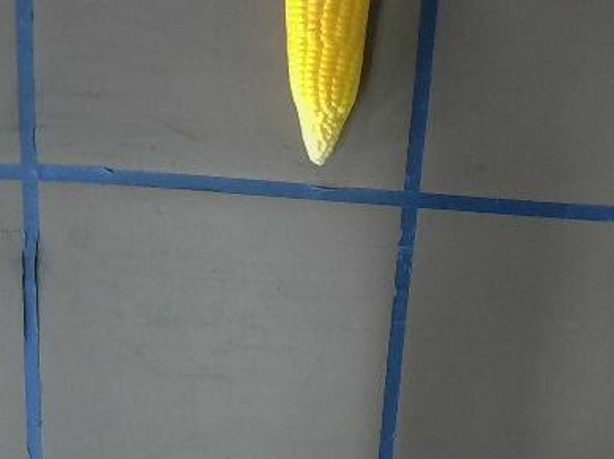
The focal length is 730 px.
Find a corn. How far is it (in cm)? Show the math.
Location: (332, 10)
Endpoints: (286, 32), (368, 32)
Size in the image = 368 - 286 = 82 px
Actual size ≈ 4.5 cm
Distance from the camera = focal length * actual size / size in the image = 730 * 4.5 / 82 = 40.1 cm
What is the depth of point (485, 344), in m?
0.473
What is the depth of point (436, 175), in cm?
45.0
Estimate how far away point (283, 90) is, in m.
0.441
